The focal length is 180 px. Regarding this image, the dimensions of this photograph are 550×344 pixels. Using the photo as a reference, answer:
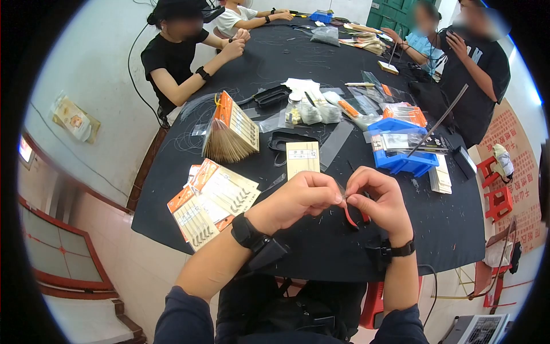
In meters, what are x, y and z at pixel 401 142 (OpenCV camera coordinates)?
(0.284, -0.099, 0.358)

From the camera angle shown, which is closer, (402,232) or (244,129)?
(402,232)

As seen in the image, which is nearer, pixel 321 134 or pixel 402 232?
pixel 402 232

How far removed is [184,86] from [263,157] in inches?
15.86

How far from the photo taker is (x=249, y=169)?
381 millimetres

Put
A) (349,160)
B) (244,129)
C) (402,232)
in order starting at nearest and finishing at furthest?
(402,232) < (244,129) < (349,160)

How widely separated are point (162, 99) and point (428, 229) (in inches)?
43.76

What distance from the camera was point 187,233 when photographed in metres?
0.31

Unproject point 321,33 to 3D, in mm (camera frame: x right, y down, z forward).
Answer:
(197, -813, 681)

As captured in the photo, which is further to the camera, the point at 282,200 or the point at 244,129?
the point at 244,129

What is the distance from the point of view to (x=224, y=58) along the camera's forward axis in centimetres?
45.1

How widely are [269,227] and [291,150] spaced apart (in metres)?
0.18

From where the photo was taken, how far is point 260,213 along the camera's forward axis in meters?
0.25

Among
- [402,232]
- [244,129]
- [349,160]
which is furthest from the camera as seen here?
[349,160]

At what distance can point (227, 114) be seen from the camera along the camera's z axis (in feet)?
0.95

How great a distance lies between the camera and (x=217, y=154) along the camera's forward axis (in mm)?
357

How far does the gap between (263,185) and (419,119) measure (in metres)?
0.58

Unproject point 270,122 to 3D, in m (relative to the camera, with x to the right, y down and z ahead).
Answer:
(-0.037, -0.156, 0.433)

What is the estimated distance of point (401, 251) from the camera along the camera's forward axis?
9.17 inches

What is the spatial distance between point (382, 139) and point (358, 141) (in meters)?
0.07

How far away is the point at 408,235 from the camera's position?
9.02 inches

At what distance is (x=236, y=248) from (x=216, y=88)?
1.665ft

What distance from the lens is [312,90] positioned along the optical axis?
48.3 centimetres
